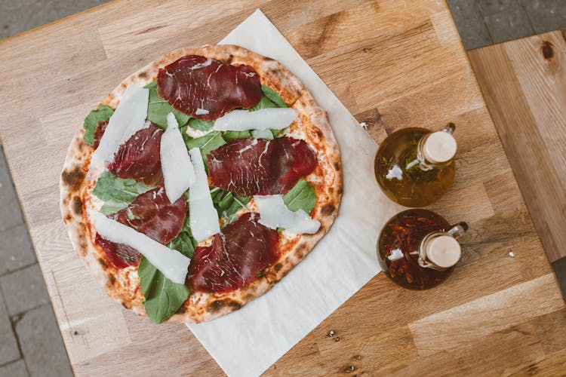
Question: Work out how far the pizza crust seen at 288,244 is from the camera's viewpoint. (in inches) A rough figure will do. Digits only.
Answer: 26

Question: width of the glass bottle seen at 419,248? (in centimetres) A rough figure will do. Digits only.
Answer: 8

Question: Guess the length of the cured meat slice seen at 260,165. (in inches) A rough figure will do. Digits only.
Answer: 4

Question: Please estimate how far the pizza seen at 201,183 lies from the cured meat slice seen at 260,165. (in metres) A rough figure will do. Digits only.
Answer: 0.07

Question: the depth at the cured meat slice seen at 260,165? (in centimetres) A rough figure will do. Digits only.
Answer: 66

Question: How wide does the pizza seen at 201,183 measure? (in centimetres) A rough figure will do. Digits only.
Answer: 30

